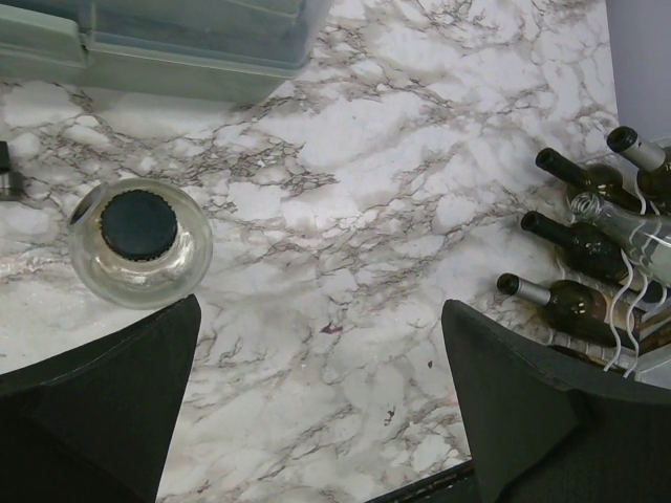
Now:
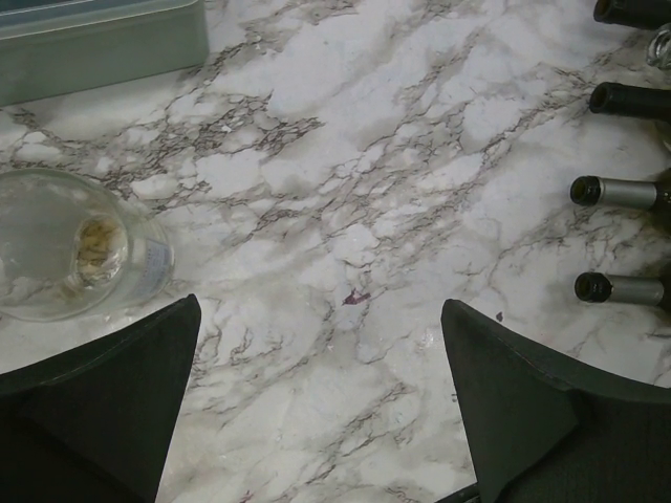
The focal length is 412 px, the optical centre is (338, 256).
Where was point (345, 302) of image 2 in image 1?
[322, 330]
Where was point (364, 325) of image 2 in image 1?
[333, 352]
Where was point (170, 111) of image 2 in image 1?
[217, 134]
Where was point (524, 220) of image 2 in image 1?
[461, 294]
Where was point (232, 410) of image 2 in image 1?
[210, 406]
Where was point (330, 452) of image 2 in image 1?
[283, 454]
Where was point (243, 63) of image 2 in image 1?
[287, 113]
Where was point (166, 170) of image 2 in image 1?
[202, 184]
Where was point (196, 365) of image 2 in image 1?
[192, 364]
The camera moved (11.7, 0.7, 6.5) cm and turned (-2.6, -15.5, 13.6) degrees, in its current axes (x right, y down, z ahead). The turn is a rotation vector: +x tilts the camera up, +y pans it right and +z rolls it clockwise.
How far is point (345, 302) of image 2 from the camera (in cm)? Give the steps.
Match in image 1: (322, 330)
Lens distortion: small
With the camera's turn undone = (322, 330) rotated by (2.6, 15.5, -13.6) degrees = (450, 301)
Shift in x = 450 − 345 = 105 px
Pixels from centre = 450 − 338 = 112 px
Depth = (focal length × move right − pixels from centre × move ahead) / shift = (412 × 11.7 − 112 × 6.5) / 105 = (4820.4 − 728) / 105 = 4092.4 / 105 = 39.0 cm
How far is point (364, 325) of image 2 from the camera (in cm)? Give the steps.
Match in image 1: (333, 352)
Lens distortion: small
With the camera's turn undone = (333, 352) rotated by (2.6, 15.5, -13.6) degrees = (467, 321)
Shift in x = 467 − 364 = 103 px
Pixels from centre = 467 − 338 = 129 px
Depth = (focal length × move right − pixels from centre × move ahead) / shift = (412 × 11.7 − 129 × 6.5) / 103 = (4820.4 − 838.5) / 103 = 3981.9 / 103 = 38.7 cm
